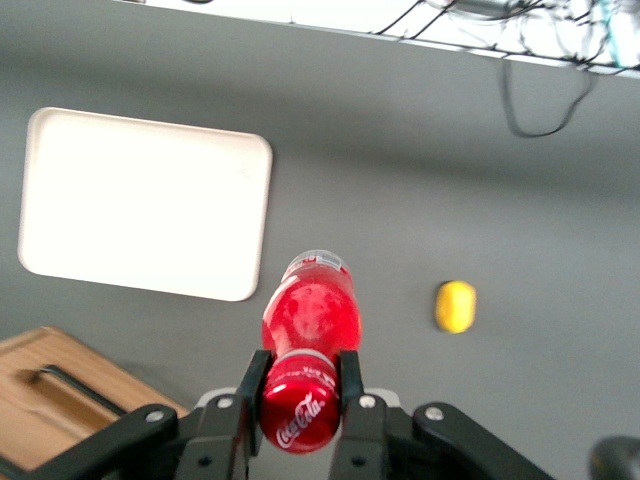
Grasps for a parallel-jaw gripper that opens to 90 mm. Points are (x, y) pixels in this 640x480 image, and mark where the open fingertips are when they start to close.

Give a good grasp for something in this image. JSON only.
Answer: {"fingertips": [[429, 306], [476, 303]]}

